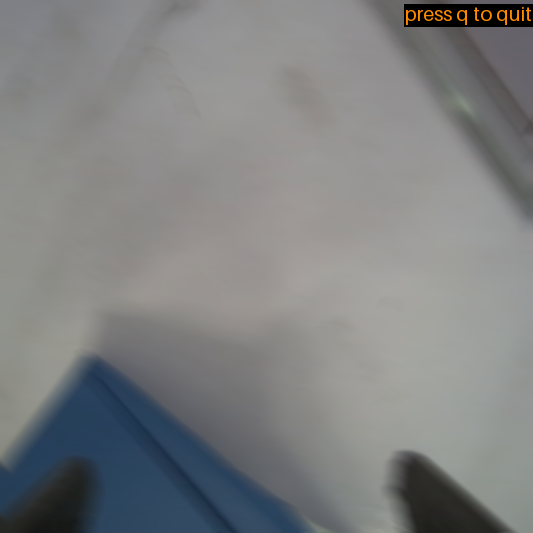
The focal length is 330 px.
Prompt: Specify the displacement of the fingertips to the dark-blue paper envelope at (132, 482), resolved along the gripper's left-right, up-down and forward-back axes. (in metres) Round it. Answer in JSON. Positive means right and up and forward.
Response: {"right_m": -0.05, "up_m": -0.06, "forward_m": 0.04}

